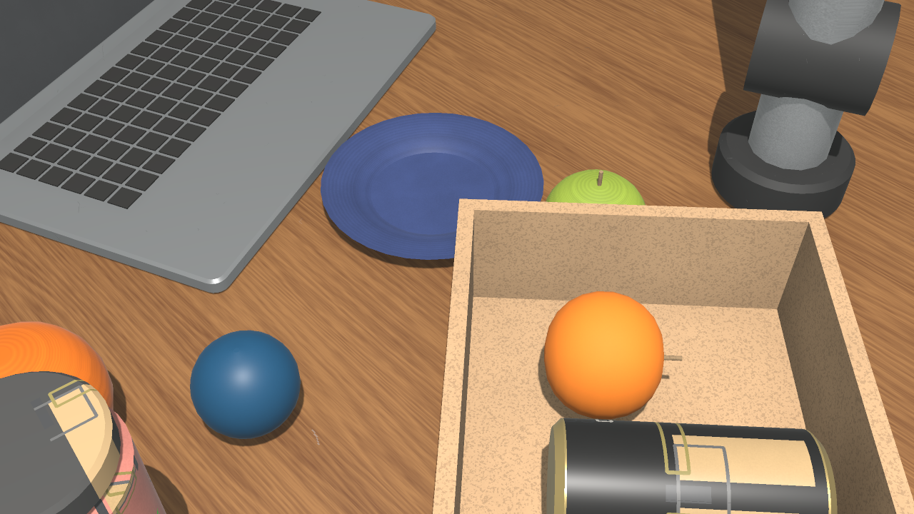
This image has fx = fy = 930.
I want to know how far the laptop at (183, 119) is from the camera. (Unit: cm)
About 67.5 centimeters.
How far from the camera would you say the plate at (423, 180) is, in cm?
About 63.9 centimeters.
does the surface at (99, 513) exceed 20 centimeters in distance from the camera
Yes.
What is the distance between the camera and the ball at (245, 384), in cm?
About 46.1 centimeters.
